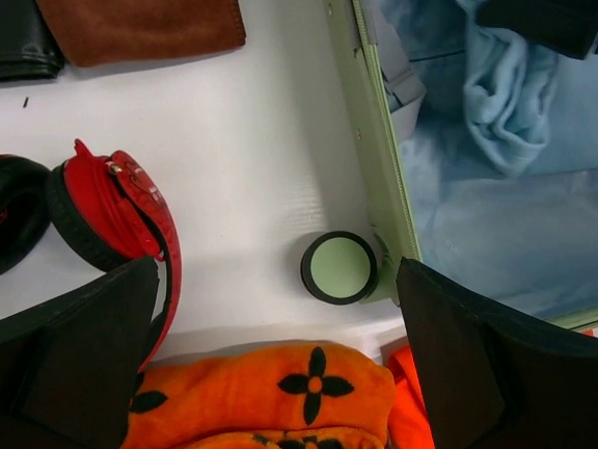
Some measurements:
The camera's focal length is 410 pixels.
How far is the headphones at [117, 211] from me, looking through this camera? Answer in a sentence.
It's roughly 25.0 cm from the lens.

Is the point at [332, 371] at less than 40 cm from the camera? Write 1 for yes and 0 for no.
1

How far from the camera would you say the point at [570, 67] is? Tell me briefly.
About 30.2 cm.

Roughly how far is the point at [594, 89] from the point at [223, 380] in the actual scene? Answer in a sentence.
My estimate is 35.6 cm.

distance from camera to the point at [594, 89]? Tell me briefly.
Roughly 30.8 cm.

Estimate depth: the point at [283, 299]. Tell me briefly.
34.6 cm, roughly.

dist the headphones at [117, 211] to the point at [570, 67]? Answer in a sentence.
I get 33.9 cm.

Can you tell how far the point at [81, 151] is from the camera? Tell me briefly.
Approximately 27.2 cm.

